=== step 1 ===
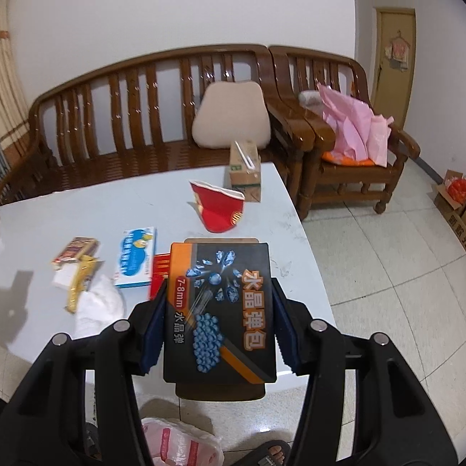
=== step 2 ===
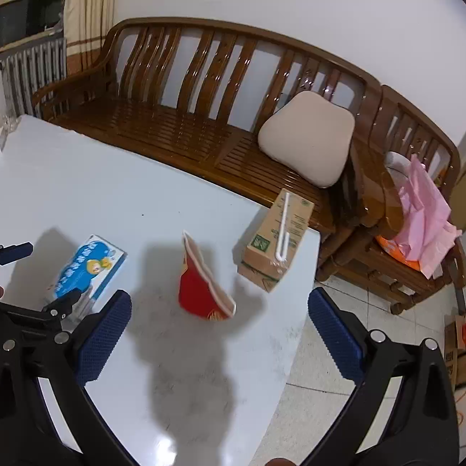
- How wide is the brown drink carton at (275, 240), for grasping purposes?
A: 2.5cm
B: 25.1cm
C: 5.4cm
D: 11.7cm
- C: 5.4cm
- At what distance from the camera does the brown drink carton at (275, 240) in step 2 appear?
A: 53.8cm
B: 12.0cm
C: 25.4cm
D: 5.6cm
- C: 25.4cm
